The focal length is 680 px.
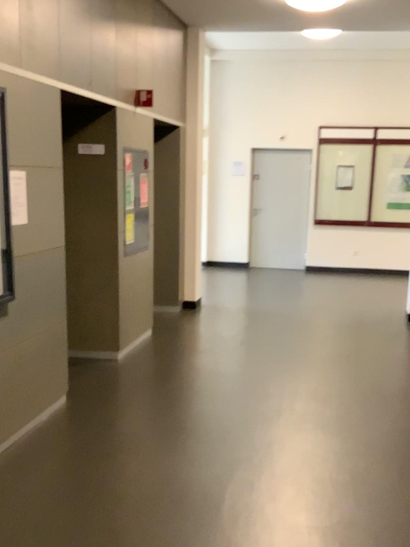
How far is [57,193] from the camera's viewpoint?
179 inches

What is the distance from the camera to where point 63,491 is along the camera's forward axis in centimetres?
337

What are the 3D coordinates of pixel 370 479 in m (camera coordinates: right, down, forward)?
(0.88, 1.09, 3.53)

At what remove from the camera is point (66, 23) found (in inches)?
175

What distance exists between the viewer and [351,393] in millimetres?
4815

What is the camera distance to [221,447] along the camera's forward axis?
13.0ft

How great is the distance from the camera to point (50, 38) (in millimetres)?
4306

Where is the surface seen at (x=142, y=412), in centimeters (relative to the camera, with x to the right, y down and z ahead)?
(-41, 92, 449)

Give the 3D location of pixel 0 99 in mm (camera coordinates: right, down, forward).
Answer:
(-1050, -893, 3608)

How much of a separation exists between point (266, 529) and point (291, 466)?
2.33ft

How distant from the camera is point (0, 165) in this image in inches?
142

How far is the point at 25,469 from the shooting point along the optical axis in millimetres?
3631

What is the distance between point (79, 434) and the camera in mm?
4139
